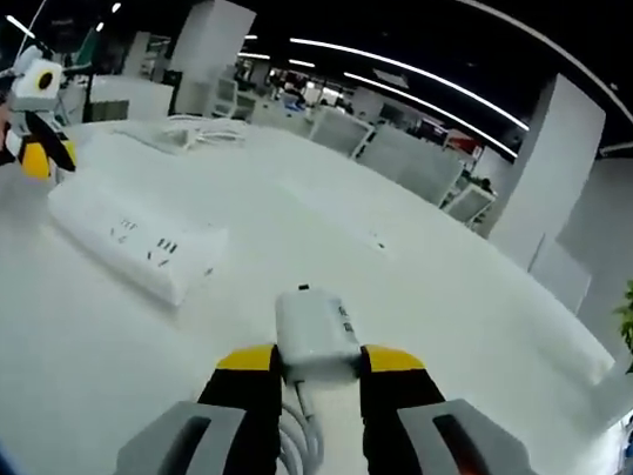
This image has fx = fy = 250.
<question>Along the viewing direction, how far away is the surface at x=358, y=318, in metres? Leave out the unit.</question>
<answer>0.217</answer>
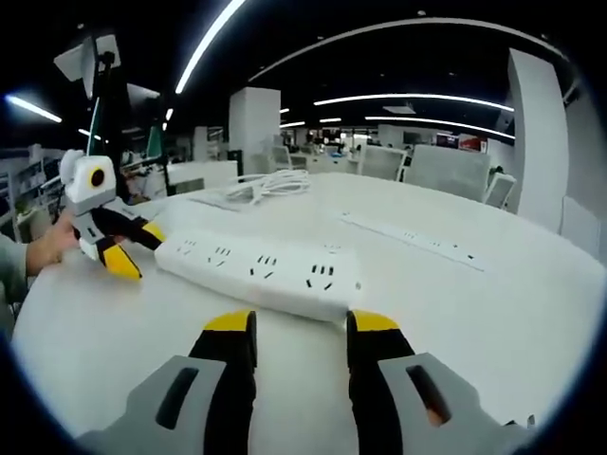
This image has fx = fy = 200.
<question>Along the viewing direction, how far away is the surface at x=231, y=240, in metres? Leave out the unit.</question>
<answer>0.193</answer>
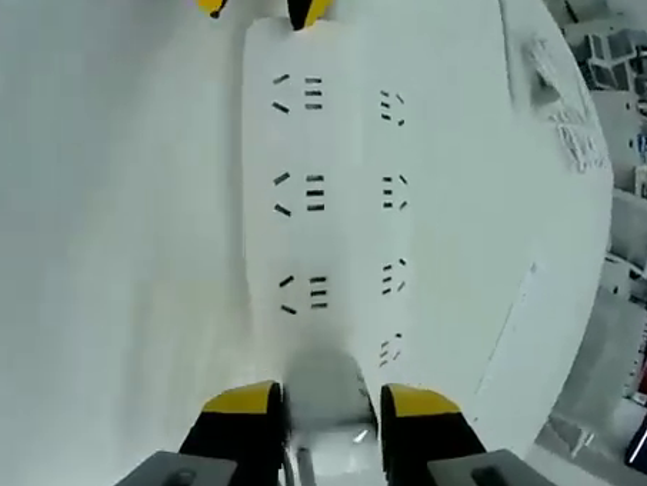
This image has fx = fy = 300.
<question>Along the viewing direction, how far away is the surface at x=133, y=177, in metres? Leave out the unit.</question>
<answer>0.116</answer>
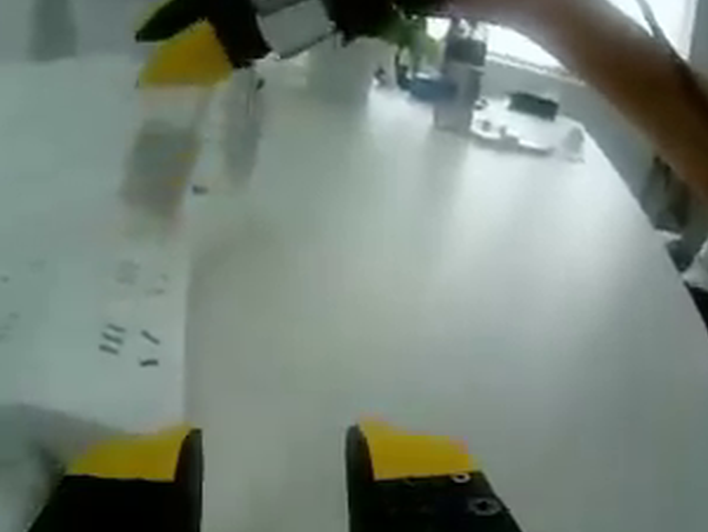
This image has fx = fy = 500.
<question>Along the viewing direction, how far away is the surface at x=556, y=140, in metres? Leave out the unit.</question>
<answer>0.821</answer>
